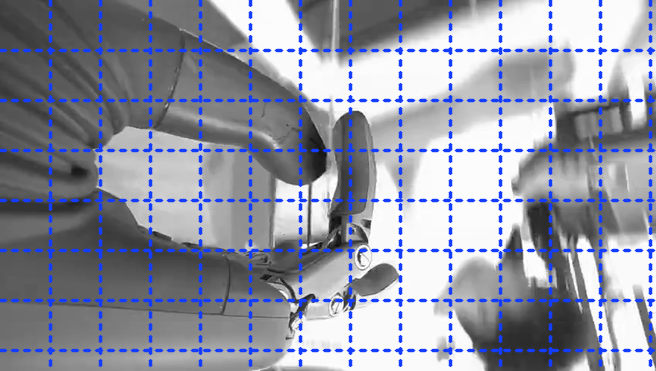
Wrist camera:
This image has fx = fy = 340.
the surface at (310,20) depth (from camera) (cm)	21.4
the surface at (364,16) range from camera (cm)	21.5
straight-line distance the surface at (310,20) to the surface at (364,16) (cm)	3.5
